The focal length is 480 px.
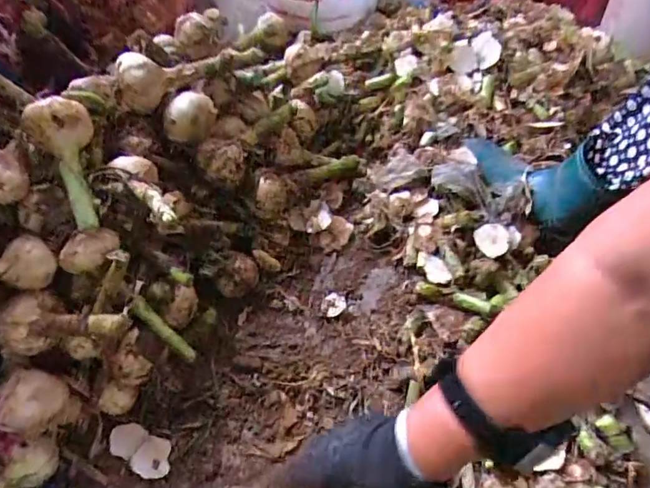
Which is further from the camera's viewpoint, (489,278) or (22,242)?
(489,278)

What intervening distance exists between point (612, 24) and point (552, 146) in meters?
0.34

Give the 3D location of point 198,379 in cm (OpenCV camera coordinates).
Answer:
(-14.3, 15.3, 53.6)

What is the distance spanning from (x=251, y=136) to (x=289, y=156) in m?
0.06

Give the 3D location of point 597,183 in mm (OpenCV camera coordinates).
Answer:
(286, -64, 507)

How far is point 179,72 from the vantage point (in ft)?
1.82

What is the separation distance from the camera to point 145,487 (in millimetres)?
481

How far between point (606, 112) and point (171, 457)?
2.370ft

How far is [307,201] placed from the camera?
2.141ft

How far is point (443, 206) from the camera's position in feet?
2.02

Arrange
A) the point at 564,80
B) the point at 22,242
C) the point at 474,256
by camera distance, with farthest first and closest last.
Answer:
the point at 564,80, the point at 474,256, the point at 22,242

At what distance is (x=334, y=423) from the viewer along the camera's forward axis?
499 mm

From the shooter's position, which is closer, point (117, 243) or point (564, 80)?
point (117, 243)

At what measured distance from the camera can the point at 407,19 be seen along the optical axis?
82.7cm

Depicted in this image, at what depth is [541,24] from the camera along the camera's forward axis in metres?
0.77

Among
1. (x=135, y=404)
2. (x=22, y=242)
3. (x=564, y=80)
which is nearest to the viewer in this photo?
(x=22, y=242)

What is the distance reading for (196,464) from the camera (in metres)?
0.49

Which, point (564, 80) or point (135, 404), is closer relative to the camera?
point (135, 404)

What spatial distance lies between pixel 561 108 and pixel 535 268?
0.27m

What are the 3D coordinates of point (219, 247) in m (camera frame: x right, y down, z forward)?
(-0.127, 0.004, 0.571)

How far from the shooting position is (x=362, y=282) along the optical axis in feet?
1.99

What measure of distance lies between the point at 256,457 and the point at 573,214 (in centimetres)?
43.1

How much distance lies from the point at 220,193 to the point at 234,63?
16.5 cm
